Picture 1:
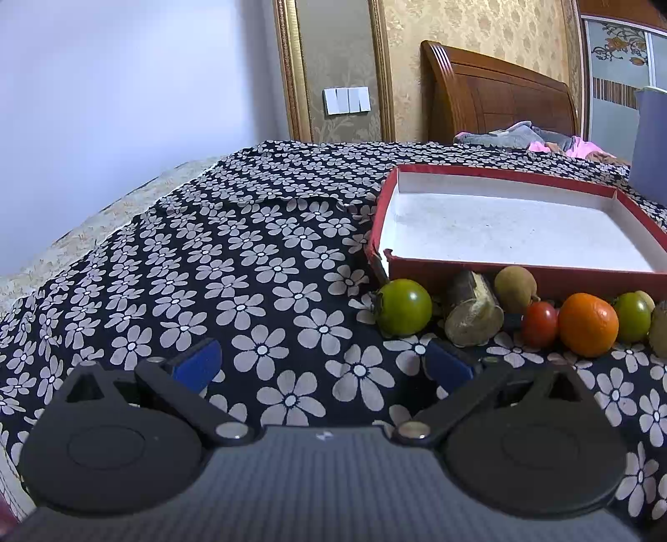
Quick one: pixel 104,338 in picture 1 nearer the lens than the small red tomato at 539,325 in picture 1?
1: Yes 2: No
2: No
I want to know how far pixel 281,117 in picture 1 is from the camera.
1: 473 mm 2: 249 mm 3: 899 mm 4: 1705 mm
3: 899 mm
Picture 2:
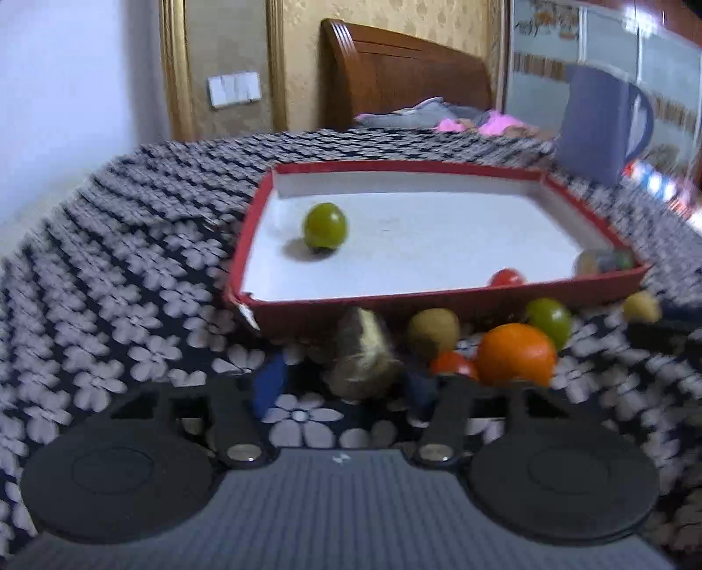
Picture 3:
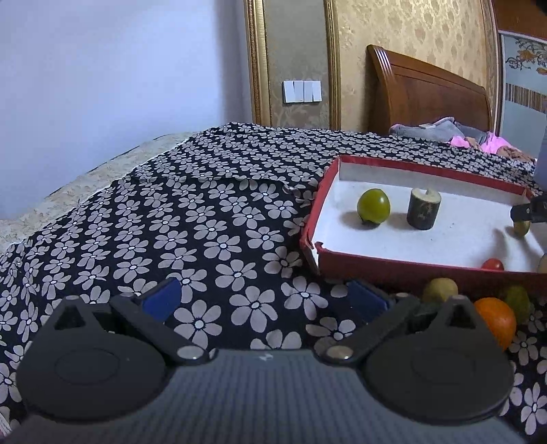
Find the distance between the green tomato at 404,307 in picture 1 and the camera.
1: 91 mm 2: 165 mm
2: 165 mm
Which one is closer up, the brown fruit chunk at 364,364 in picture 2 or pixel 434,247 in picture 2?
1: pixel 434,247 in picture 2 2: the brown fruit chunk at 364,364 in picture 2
2: the brown fruit chunk at 364,364 in picture 2
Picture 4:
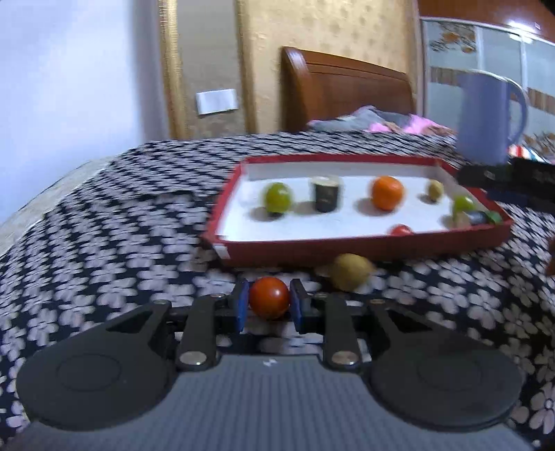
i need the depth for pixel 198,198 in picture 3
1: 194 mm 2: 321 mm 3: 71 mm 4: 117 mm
2: 321 mm
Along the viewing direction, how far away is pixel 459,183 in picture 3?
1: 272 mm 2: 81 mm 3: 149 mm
1: 272 mm
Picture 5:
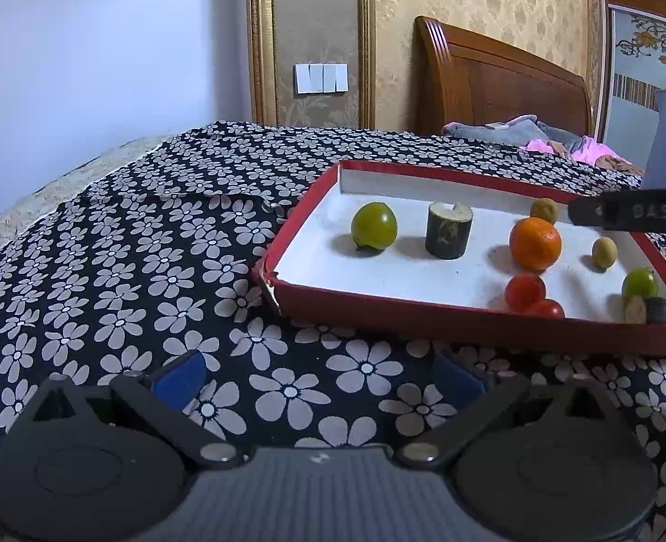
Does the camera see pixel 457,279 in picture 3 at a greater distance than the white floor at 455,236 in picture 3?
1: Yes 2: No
2: No
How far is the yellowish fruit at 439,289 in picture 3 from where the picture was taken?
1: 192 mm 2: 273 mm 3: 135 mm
3: 135 mm
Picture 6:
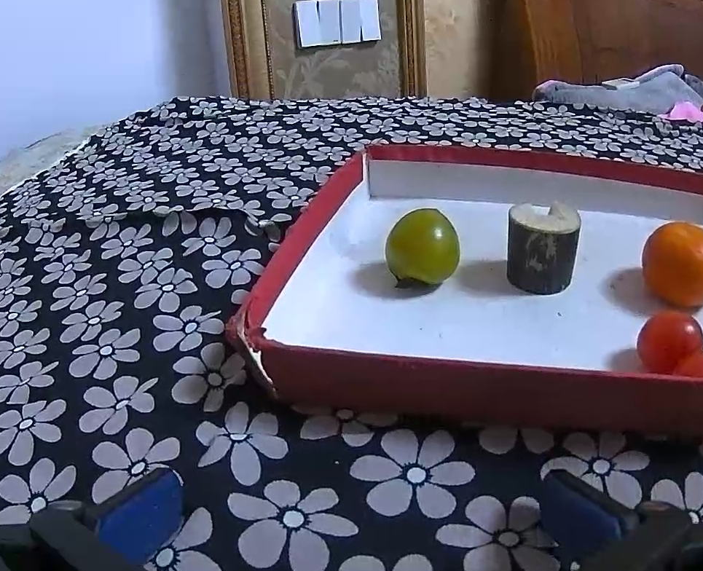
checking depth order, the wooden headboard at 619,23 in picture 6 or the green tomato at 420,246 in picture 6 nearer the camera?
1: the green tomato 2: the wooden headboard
1: the green tomato
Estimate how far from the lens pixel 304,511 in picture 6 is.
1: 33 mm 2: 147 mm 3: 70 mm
2: 147 mm
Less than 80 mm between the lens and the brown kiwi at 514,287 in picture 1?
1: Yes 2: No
2: No
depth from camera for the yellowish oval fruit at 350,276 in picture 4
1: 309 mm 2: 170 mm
2: 170 mm
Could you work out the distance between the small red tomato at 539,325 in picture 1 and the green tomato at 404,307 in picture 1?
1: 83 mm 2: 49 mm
1: 83 mm
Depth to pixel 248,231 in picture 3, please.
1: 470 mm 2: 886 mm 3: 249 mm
3: 249 mm
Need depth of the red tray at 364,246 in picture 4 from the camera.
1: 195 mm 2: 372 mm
1: 195 mm
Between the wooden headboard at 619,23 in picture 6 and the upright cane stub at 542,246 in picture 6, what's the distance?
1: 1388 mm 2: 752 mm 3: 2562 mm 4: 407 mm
1: 1388 mm
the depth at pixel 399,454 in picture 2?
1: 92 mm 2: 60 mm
2: 60 mm
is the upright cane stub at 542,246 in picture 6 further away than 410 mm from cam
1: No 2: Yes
1: No
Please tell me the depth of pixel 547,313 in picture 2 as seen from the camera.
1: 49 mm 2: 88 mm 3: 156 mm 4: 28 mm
3: 156 mm
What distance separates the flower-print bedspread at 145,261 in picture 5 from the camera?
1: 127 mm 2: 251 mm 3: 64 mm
2: 251 mm
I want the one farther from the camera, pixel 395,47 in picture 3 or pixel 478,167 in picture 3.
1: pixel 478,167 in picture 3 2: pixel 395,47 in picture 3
2: pixel 395,47 in picture 3
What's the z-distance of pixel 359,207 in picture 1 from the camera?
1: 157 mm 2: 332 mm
2: 332 mm
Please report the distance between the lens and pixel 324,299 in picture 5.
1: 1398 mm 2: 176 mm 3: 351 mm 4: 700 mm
2: 176 mm
